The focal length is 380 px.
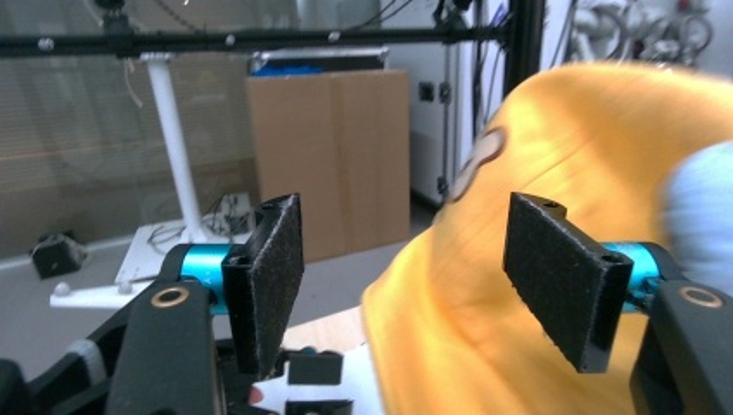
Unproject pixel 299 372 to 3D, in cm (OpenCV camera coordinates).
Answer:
(-4.9, 12.2, 27.7)

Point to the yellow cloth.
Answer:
(560, 163)

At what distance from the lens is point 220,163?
2.273m

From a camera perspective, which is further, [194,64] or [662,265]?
[194,64]

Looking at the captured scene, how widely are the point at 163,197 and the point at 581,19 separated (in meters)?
2.792

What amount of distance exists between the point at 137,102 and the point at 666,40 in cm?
332.3

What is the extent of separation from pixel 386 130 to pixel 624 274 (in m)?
1.774

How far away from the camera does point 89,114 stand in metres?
1.970

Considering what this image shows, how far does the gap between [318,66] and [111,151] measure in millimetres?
1250

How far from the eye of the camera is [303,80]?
62.87 inches

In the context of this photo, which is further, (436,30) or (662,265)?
(436,30)

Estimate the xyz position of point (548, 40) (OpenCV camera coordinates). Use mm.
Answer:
(997, -909, 2039)

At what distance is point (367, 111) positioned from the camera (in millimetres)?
1735

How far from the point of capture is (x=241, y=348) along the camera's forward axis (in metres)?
0.073

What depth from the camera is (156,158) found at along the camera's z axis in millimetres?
2156

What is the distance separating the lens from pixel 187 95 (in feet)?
6.892

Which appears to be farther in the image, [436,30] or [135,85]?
[135,85]

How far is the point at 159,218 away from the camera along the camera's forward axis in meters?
2.256
